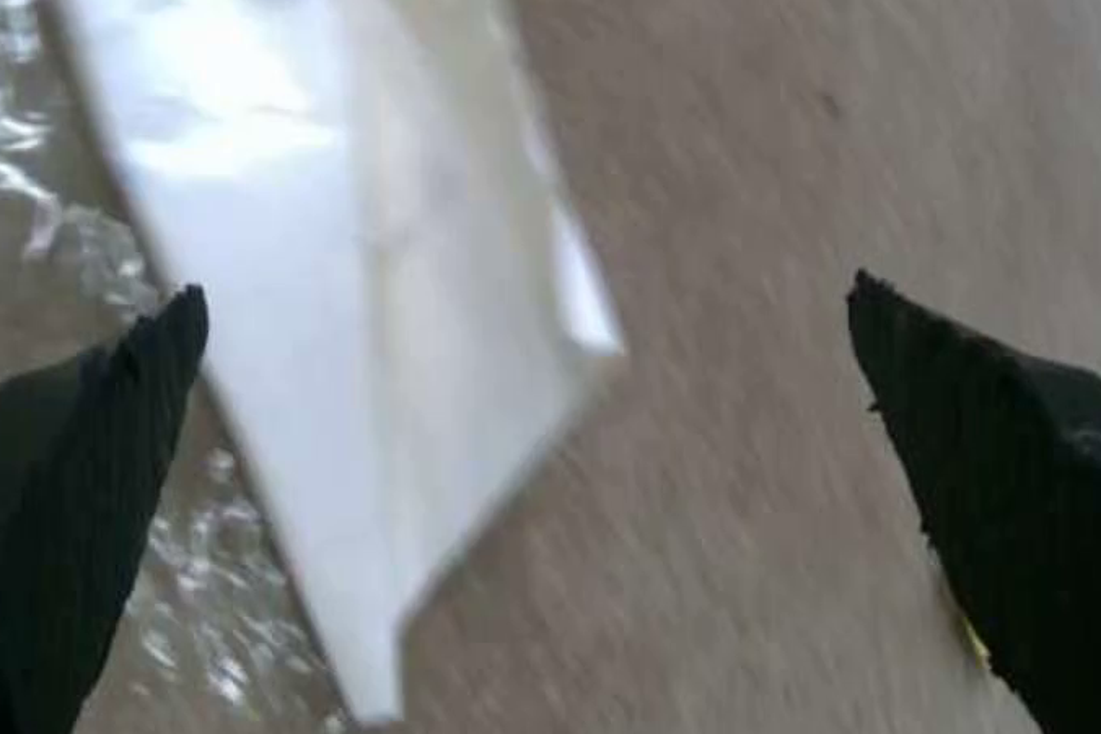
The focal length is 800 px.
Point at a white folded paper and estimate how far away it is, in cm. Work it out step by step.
Pixel: (337, 222)
Opposite edges: (143, 237), (537, 96)
Size in the image = sqrt((537 - 143)^2 + (237 - 96)^2) = 418 px
Physical size: about 11.9 cm
Depth = focal length * physical size / size in the image = 800 * 11.9 / 418 = 22.8 cm
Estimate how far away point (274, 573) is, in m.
0.209
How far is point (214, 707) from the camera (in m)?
0.201
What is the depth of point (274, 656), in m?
0.209
